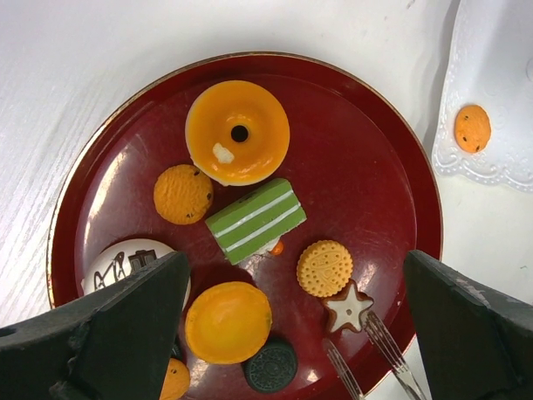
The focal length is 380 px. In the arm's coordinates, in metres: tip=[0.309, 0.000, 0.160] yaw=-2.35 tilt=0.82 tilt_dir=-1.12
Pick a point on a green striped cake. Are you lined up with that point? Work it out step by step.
Green striped cake: pixel (264, 214)
Going straight down, the gripper lands at: (239, 217)
Error right in the image ~ 0.018 m
Error up in the image ~ 0.001 m
Image right, in the arm's axes = (cos(yaw), sin(yaw)) = (cos(-2.35), sin(-2.35)) = (-0.703, -0.711)
Image up, in the arm's axes = (-sin(yaw), cos(yaw)) = (0.711, -0.703)
Move = error right * image right + error up * image up = 0.018 * (-0.703, -0.711) + 0.001 * (0.711, -0.703) = (-0.012, -0.014) m
New position = tip + move = (0.309, 0.000) + (-0.012, -0.014) = (0.297, -0.014) m
Distance to move = sqrt((-0.012)**2 + (-0.014)**2) = 0.018 m
Lined up (within 0.02 m)? 0.018 < 0.02, so yes
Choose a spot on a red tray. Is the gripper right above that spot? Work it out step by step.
Red tray: pixel (354, 168)
Going straight down, the gripper lands at: (239, 217)
Error right in the image ~ 0.103 m
Error up in the image ~ 0.032 m
Image right, in the arm's axes = (cos(yaw), sin(yaw)) = (cos(-2.35), sin(-2.35)) = (-0.703, -0.711)
Image up, in the arm's axes = (-sin(yaw), cos(yaw)) = (0.711, -0.703)
Move = error right * image right + error up * image up = 0.103 * (-0.703, -0.711) + 0.032 * (0.711, -0.703) = (-0.050, -0.096) m
New position = tip + move = (0.309, 0.000) + (-0.050, -0.096) = (0.259, -0.096) m
Distance to move = sqrt((-0.050)**2 + (-0.096)**2) = 0.108 m
Lined up (within 0.02 m)? 0.108 >= 0.02, so no
